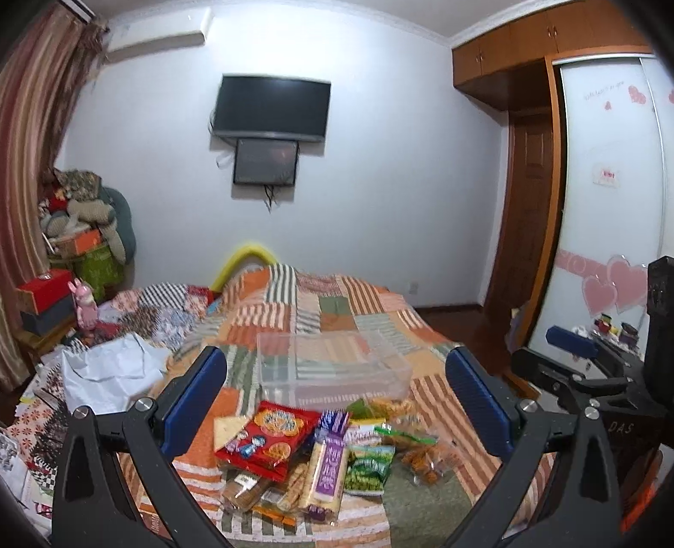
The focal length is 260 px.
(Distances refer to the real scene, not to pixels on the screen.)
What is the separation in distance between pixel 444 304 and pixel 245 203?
188.9 cm

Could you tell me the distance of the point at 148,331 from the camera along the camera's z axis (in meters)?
0.853

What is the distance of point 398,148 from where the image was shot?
67.45 inches

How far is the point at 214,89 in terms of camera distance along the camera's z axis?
1.267 metres

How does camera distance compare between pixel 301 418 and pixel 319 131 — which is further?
pixel 319 131

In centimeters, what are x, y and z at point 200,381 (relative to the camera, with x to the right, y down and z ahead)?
(-5.2, 4.1, 8.4)

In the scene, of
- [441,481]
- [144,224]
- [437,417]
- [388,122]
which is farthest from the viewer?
[388,122]

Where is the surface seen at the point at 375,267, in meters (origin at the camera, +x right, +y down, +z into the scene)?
(0.293, -0.050, 1.964)

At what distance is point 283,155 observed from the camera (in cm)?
147.7

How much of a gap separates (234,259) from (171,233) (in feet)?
1.585

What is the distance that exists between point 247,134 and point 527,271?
2315mm

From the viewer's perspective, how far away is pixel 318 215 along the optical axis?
1.728 metres

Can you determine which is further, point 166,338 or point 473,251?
point 473,251

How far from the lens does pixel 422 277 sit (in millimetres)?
2117

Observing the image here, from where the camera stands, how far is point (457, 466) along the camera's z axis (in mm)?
261

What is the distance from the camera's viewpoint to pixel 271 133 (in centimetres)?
141.6

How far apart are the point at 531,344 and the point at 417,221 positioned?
4.008ft

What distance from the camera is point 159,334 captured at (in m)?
0.864

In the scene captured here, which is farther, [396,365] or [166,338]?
[166,338]

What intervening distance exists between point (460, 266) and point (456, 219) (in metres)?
0.443

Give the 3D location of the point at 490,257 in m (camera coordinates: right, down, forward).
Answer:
(1.467, -0.161, 2.206)

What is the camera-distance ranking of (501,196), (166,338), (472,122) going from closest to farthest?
1. (166,338)
2. (472,122)
3. (501,196)

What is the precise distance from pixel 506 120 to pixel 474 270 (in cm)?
152.9
